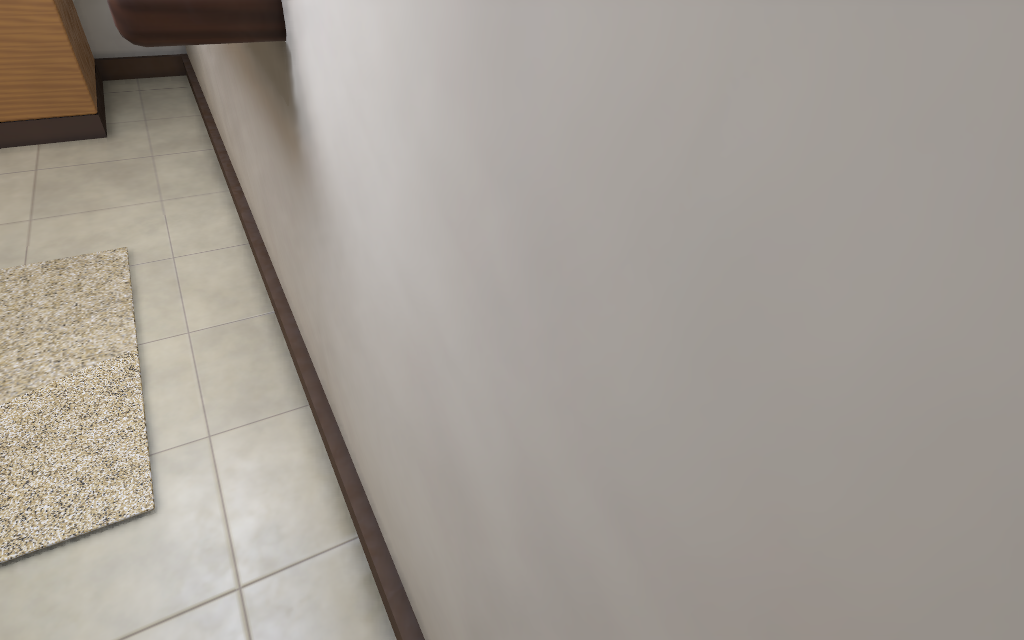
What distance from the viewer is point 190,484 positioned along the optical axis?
1111 millimetres

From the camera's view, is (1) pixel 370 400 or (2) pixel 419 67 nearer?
(2) pixel 419 67

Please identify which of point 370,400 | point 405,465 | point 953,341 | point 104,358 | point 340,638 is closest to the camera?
point 953,341

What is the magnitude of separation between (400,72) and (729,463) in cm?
28.1

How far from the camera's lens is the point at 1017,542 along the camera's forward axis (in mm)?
110

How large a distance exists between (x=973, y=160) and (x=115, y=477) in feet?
4.450

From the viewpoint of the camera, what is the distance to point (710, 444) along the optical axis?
180 millimetres

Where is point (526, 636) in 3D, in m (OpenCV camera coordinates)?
(0.010, 0.228, 0.404)

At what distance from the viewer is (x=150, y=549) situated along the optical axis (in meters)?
1.008

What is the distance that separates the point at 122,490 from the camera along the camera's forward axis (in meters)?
1.075

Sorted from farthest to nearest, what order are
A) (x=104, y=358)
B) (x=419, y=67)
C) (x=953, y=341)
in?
(x=104, y=358) > (x=419, y=67) > (x=953, y=341)

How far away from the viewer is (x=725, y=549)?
18.7 cm

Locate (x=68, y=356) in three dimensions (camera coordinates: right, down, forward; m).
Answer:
(-1.043, 0.086, 1.315)

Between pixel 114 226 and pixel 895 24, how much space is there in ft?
6.933

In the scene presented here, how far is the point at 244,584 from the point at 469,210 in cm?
96.6

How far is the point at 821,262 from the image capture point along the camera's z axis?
13.0cm

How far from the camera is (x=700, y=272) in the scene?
16.4cm

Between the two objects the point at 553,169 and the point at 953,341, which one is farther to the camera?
the point at 553,169

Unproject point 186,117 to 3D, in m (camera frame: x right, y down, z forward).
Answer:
(-1.392, -0.866, 2.390)

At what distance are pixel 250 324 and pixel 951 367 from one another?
1564mm

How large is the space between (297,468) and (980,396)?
1.216 metres

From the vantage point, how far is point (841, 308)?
12.9 cm

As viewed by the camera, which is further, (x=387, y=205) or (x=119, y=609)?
(x=119, y=609)
